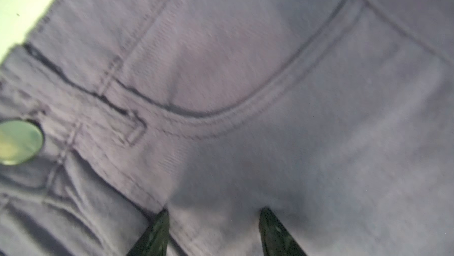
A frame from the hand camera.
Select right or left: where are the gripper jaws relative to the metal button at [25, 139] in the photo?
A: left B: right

B

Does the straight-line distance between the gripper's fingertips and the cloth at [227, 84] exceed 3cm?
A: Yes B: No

A

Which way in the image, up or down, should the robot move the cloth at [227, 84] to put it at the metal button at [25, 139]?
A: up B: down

B

